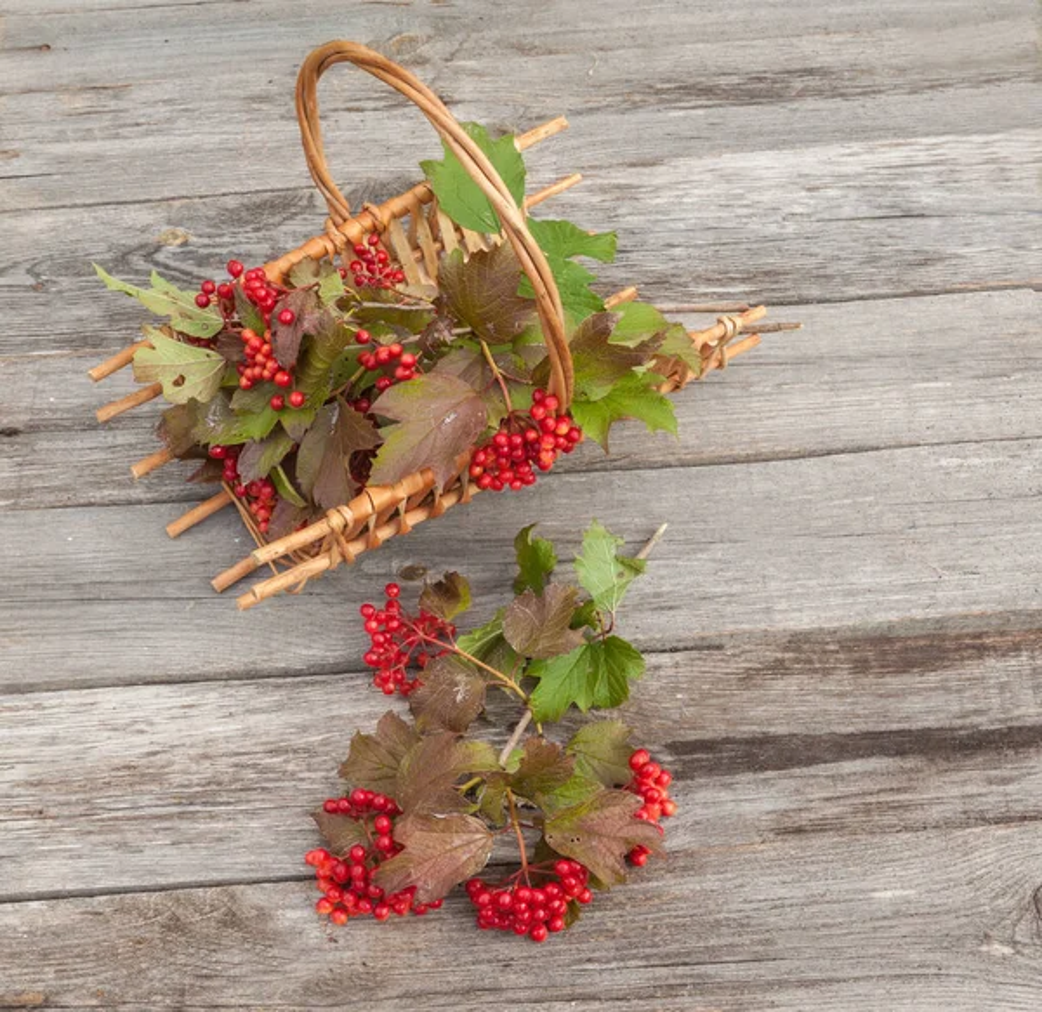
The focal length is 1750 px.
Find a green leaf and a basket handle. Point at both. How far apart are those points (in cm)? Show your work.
Green leaf: at (169, 304), depth ~ 99.7 cm
Basket handle: at (468, 160), depth ~ 90.1 cm
Difference in the image plane ~ 18.4 cm
Depth difference = 99.7 - 90.1 = 9.6 cm
Total distance = sqrt(difference in the image plane**2 + depth difference**2) = sqrt(18.4**2 + 9.6**2) = 20.8 cm
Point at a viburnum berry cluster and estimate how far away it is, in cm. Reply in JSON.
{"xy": [483, 783], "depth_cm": 99.0}
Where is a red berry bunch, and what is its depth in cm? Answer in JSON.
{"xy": [362, 865], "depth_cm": 98.1}
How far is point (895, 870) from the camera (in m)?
1.03
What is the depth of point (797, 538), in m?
1.12
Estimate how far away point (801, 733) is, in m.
1.07
